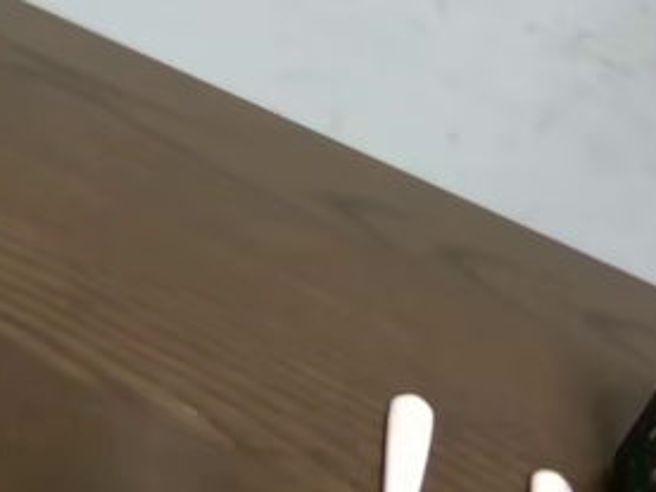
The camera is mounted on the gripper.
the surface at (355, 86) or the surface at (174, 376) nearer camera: surface at (174, 376)
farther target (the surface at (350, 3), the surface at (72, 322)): surface at (350, 3)
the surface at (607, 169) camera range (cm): 58.9
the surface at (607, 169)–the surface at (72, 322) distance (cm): 41.4
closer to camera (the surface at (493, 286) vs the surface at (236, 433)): surface at (236, 433)
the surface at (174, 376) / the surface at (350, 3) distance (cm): 33.1
